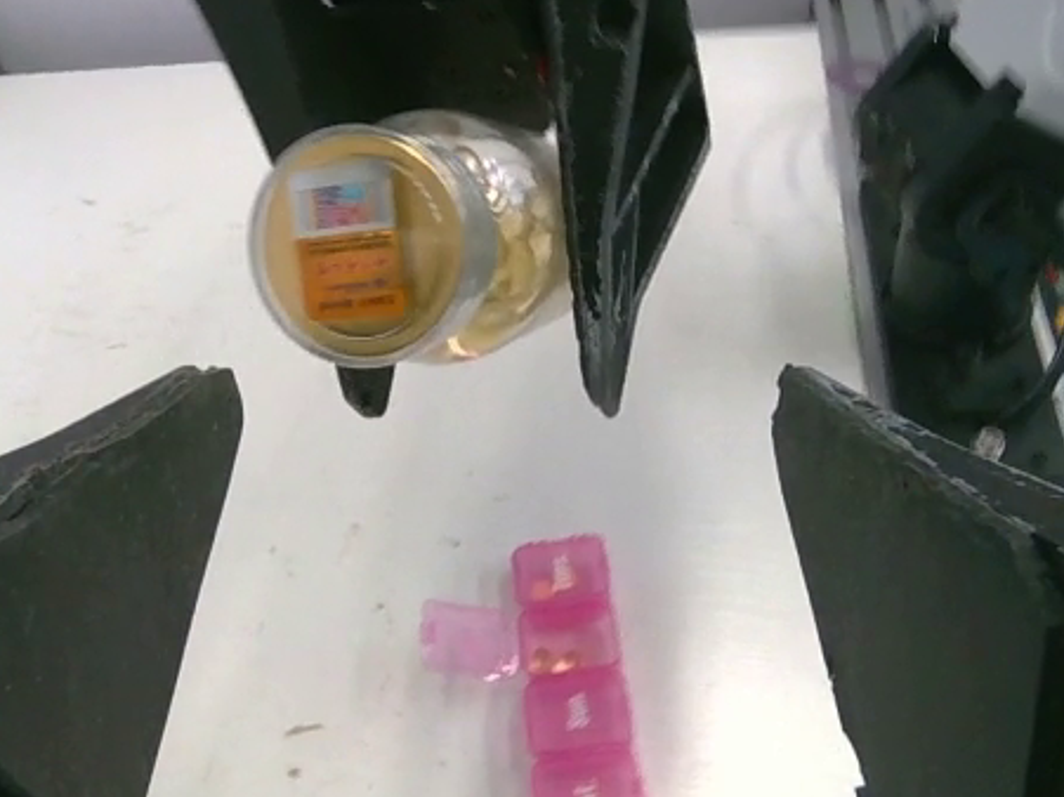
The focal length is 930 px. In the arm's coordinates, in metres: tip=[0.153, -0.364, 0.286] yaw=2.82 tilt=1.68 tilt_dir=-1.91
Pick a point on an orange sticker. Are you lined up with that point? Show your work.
Orange sticker: pixel (352, 269)
Spot straight below the gripper: below the picture
Error right in the picture: about -0.022 m
Error up in the picture: about 0.015 m
Picture right, in the arm's axes = (cos(yaw), sin(yaw)) = (cos(2.82), sin(2.82)) = (-0.949, 0.316)
Picture up, in the arm's axes = (-sin(yaw), cos(yaw)) = (-0.316, -0.949)
Move = error right * picture right + error up * picture up = -0.022 * (-0.949, 0.316) + 0.015 * (-0.316, -0.949) = (0.016, -0.021) m
Target = tip + move = (0.153, -0.364) + (0.016, -0.021) = (0.169, -0.385) m
Distance to move = sqrt(0.016^2 + (-0.021)^2) = 0.026 m
Lined up (within 0.02 m)? 0.026 >= 0.02, so no
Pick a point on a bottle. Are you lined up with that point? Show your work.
Bottle: pixel (406, 232)
Spot straight below the gripper: below the picture
Error right in the picture: about -0.012 m
Error up in the picture: about 0.018 m
Picture right, in the arm's axes = (cos(yaw), sin(yaw)) = (cos(2.82), sin(2.82)) = (-0.949, 0.316)
Picture up, in the arm's axes = (-sin(yaw), cos(yaw)) = (-0.316, -0.949)
Move = error right * picture right + error up * picture up = -0.012 * (-0.949, 0.316) + 0.018 * (-0.316, -0.949) = (0.006, -0.021) m
Target = tip + move = (0.153, -0.364) + (0.006, -0.021) = (0.159, -0.385) m
Distance to move = sqrt(0.006^2 + (-0.021)^2) = 0.022 m
Lined up (within 0.02 m)? 0.022 >= 0.02, so no
